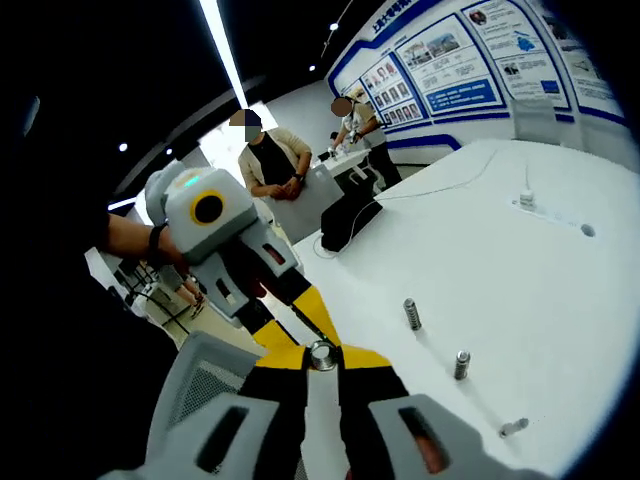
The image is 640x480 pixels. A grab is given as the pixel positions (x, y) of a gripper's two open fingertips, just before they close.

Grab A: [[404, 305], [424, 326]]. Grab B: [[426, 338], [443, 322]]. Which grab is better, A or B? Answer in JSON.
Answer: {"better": "A", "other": "misses"}

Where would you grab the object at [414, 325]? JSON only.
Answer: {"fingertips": [[404, 323], [420, 310]]}

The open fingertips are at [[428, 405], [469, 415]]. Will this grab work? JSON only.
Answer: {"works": false, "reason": "misses"}

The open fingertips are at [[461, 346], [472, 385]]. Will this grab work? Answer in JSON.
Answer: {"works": true}

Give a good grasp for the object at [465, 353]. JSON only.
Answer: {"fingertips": [[448, 382], [474, 351]]}

